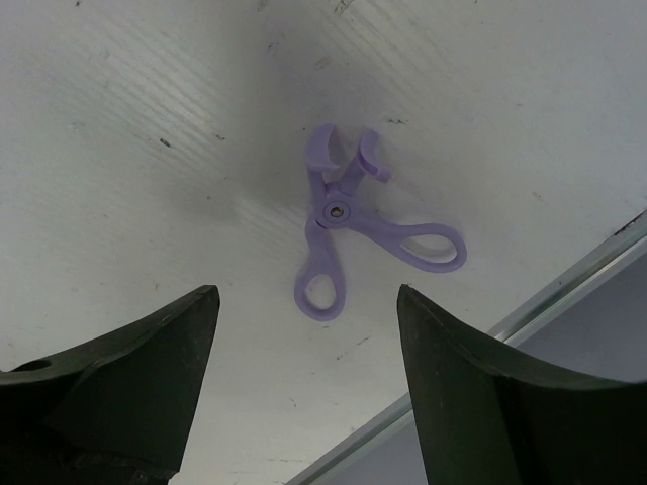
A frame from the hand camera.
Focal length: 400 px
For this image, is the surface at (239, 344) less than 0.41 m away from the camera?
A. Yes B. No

A.

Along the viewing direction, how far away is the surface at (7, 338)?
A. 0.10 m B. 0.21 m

B.

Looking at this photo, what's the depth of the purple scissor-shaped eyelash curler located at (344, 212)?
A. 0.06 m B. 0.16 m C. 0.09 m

B.

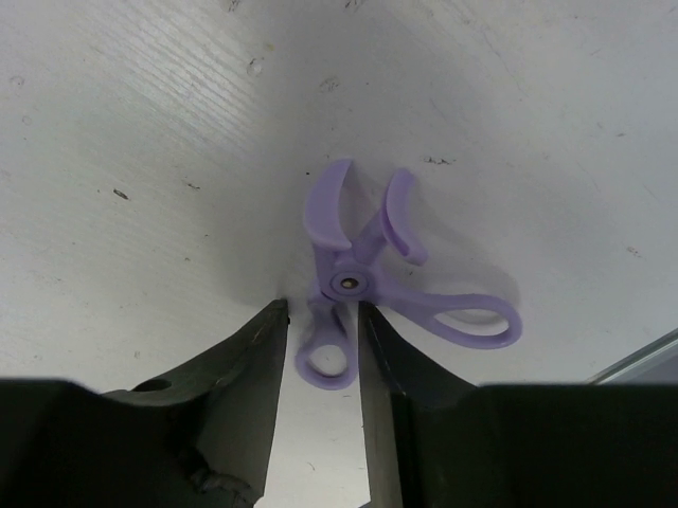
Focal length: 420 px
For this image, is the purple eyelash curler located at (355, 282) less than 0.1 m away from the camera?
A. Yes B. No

B.

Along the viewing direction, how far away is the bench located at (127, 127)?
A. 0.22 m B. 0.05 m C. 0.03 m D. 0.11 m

D.

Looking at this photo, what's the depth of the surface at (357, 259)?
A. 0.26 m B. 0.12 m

B.

